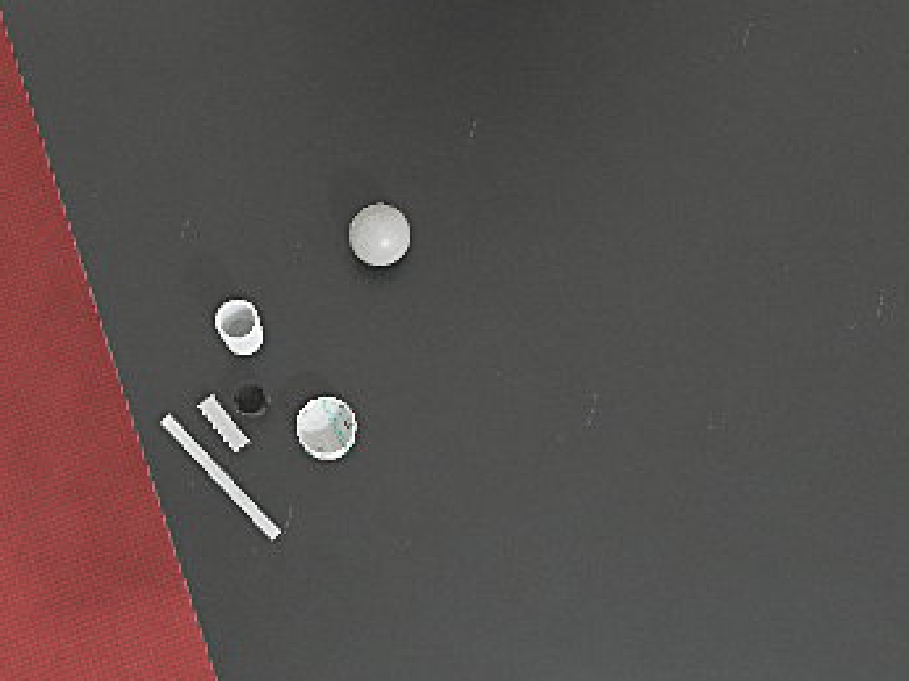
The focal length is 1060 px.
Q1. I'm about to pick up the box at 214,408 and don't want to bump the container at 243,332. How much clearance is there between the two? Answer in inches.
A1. 1.8 inches

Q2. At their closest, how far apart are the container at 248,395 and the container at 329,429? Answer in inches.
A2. 1.3 inches

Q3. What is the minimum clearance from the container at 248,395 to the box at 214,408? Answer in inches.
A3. 0.3 inches

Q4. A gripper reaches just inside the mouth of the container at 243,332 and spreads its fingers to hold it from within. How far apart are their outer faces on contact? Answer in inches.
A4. 1.3 inches

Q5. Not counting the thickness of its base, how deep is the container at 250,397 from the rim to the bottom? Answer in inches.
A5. 0.7 inches

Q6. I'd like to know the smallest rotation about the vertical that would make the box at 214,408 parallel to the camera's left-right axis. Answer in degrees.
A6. 50 deg

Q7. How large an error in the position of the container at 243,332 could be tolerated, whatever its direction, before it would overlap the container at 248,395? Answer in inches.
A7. 1.1 inches

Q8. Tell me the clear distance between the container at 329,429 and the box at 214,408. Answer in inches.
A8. 1.8 inches

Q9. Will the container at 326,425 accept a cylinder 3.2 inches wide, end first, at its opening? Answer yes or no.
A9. no

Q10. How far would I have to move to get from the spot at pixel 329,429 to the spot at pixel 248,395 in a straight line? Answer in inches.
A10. 3.2 inches

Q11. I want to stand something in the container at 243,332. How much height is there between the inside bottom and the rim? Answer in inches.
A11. 1.9 inches

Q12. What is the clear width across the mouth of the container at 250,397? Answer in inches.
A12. 1.1 inches

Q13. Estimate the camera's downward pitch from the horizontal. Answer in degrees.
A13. 75 deg

